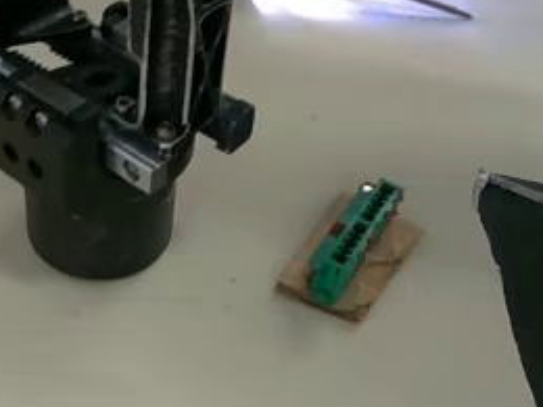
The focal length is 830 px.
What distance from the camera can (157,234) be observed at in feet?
0.81

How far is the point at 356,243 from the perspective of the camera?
0.26 meters

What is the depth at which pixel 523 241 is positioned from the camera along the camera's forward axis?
3.82 inches

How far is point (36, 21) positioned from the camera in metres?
0.22

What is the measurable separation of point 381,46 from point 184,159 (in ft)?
0.54

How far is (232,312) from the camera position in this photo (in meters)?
0.25

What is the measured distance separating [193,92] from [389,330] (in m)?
0.10

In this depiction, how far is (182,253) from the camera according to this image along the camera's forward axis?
0.851ft

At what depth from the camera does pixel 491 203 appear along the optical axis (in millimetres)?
105

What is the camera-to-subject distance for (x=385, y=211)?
0.880 ft

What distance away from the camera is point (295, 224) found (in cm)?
27.4

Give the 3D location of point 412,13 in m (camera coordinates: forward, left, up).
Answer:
(0.376, -0.062, 0.086)

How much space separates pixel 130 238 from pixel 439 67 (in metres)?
0.17

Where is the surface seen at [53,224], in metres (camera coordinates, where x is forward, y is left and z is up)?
(0.232, 0.064, -0.006)

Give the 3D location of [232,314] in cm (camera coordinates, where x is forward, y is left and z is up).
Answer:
(24.6, 1.2, -3.3)

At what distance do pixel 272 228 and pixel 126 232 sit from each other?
0.182ft

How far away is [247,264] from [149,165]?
6.8cm
